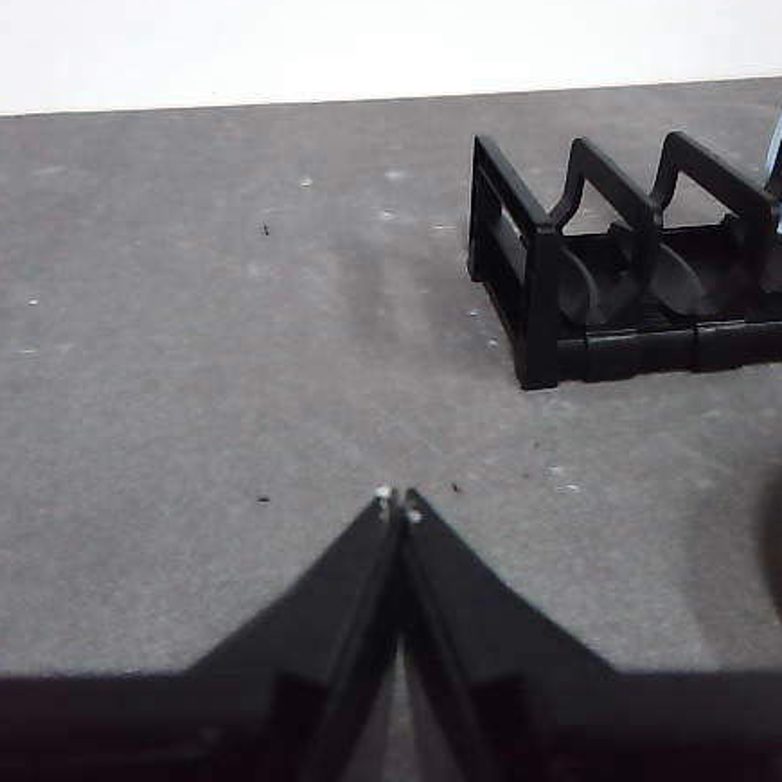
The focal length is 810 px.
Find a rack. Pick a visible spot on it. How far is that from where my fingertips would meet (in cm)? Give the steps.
Where the fingertips would meet: at (405, 548), depth ≈ 12.3 cm
Rack: at (626, 301), depth ≈ 37.3 cm
Forward = object depth − fingertip depth = 37.3 − 12.3 = 25.0 cm
Right of the fingertips ≈ 10.3 cm
Down from the fingertips ≈ -5.3 cm
Straight-line distance = √(forward² + right² + down²) = √(25.0² + 10.3² + (-5.3)²) = 27.6 cm
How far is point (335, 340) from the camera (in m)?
0.400
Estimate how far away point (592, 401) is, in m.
0.357
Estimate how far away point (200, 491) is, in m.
0.309
